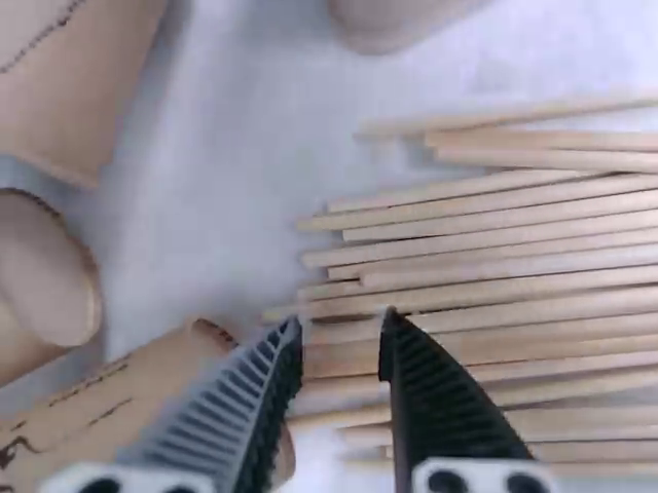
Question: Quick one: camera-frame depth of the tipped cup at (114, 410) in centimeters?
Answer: around 11.4 cm

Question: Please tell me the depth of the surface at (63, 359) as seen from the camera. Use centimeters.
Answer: around 17.5 cm

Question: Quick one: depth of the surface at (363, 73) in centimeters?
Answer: around 15.9 cm

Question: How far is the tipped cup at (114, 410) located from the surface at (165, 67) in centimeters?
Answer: around 12.1 cm

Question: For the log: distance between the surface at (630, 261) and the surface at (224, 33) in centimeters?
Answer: around 15.5 cm

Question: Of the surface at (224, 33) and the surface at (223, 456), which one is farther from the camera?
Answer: the surface at (224, 33)

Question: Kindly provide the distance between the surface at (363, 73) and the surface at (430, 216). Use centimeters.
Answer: around 5.4 cm

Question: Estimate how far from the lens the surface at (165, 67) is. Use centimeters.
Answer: around 17.1 cm

